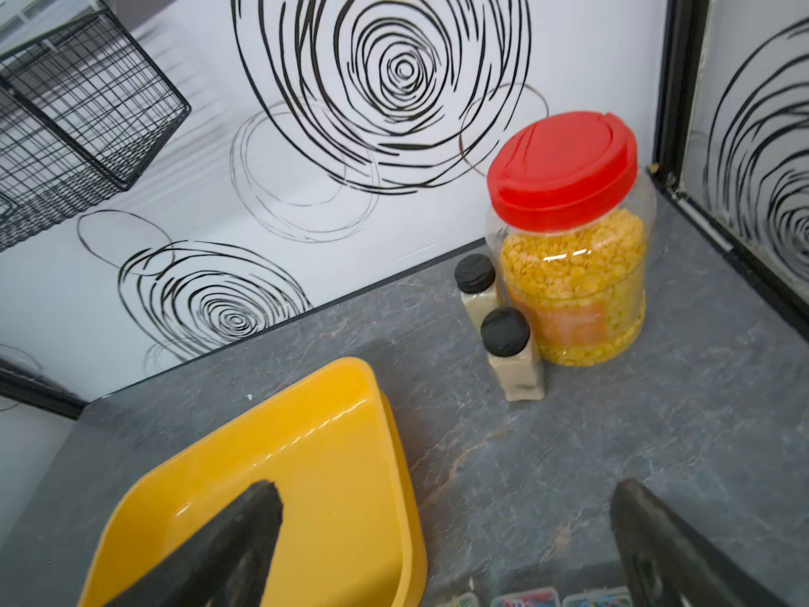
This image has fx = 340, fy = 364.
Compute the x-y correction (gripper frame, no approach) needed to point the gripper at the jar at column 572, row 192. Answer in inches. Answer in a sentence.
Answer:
In the end effector's frame, pointing the fingers straight at the jar at column 572, row 192 calls for a shift of 3.2 inches right and 1.9 inches up.
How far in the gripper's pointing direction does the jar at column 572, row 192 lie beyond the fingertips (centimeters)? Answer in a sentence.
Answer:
The approach depth from the fingertips to the jar at column 572, row 192 is about 17.0 centimeters.
